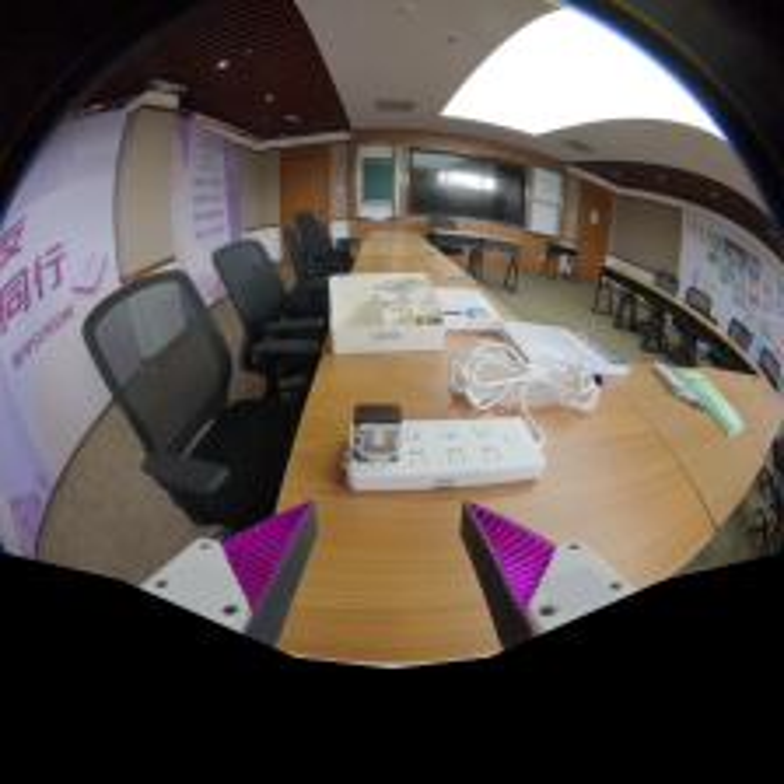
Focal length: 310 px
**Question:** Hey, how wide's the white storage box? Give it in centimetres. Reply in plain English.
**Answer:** Around 22.8 centimetres, I'd say.

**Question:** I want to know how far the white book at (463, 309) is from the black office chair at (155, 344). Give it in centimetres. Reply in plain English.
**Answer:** Roughly 80.5 centimetres.

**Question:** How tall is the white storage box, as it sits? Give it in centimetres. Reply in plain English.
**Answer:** It's 10.3 centimetres tall.

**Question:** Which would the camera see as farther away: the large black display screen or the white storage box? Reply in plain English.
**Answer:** Farther: the large black display screen

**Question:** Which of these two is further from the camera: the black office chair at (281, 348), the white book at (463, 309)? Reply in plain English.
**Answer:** It would be the black office chair.

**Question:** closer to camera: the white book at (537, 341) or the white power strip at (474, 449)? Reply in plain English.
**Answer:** The white power strip is the nearer one.

